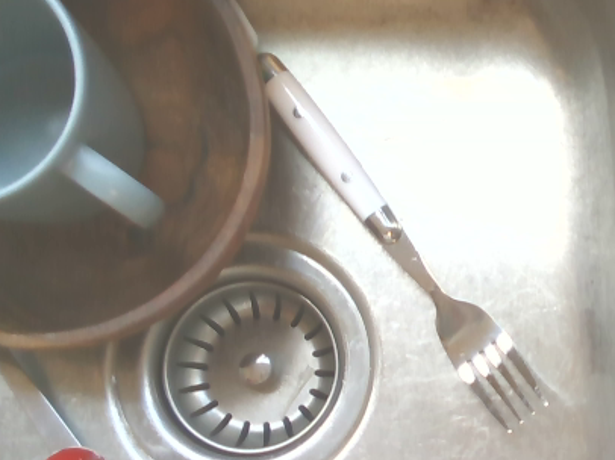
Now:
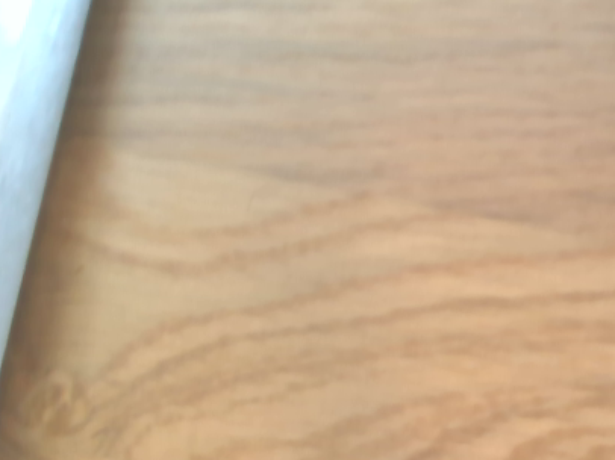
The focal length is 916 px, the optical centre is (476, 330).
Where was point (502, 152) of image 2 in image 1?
out of view
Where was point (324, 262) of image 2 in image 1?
out of view
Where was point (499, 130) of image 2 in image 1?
out of view
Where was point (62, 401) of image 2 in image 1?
out of view
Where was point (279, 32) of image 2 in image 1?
out of view
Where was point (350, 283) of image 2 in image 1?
out of view
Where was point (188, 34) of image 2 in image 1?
out of view
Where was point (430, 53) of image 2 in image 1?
out of view
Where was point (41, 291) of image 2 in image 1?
out of view
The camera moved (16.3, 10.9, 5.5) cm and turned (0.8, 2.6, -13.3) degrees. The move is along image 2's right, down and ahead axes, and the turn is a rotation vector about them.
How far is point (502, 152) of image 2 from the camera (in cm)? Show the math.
Match in image 1: out of view, so can't triangulate
Depth ≈ 15.3 cm
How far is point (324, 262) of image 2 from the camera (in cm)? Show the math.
Match in image 1: out of view, so can't triangulate
Depth ≈ 15.0 cm
